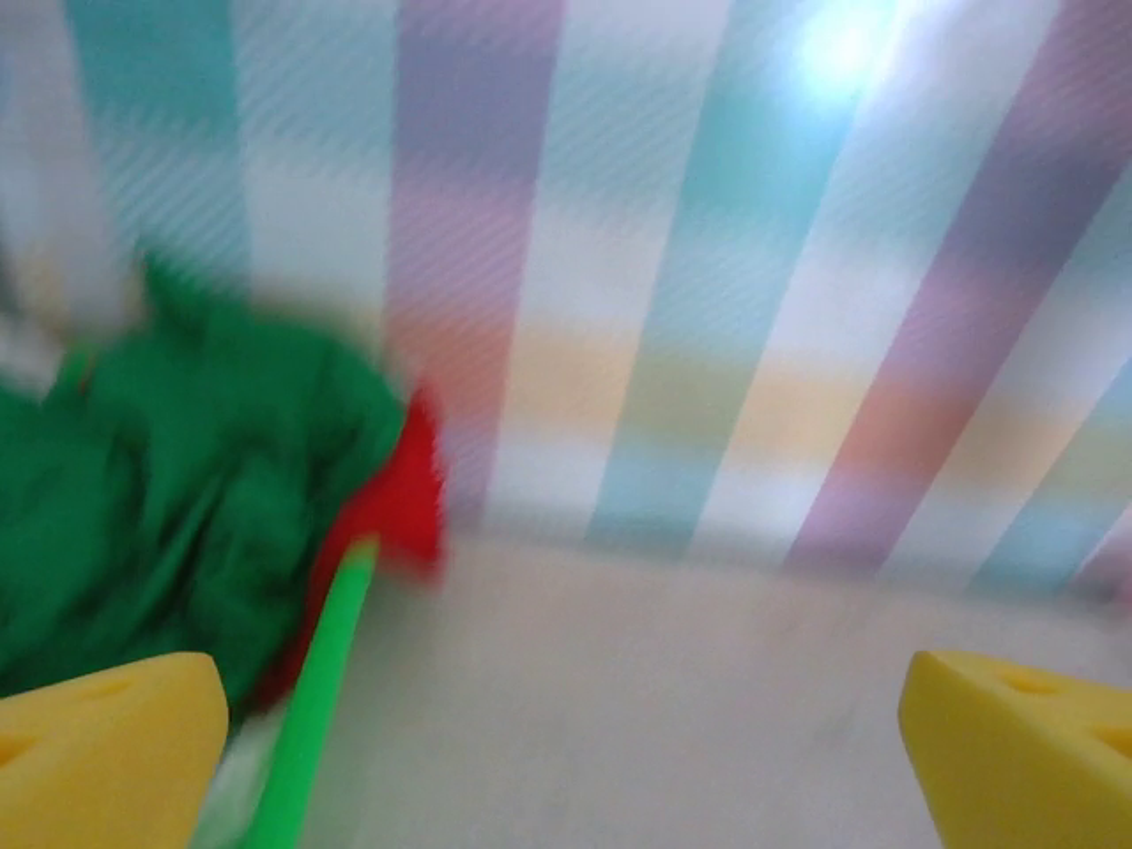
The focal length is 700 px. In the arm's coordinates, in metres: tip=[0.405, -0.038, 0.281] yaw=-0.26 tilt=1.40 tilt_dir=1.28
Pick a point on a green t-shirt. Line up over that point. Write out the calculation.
Green t-shirt: pixel (177, 478)
Where the gripper would land: below the image
Gap right in the image ≈ -0.174 m
Gap up in the image ≈ 0.232 m
Image right, in the arm's axes = (cos(yaw), sin(yaw)) = (cos(-0.26), sin(-0.26)) = (0.966, -0.257)
Image up, in the arm's axes = (-sin(yaw), cos(yaw)) = (0.257, 0.966)
Move = gap right × image right + gap up × image up = -0.174 × (0.966, -0.257) + 0.232 × (0.257, 0.966) = (-0.108, 0.269) m
Target = tip + move = (0.405, -0.038) + (-0.108, 0.269) = (0.297, 0.231) m
Length of the move = √((-0.108)² + 0.269²) = 0.290 m
Already lined up (within 0.02 m)? 0.290 ≥ 0.02, so no
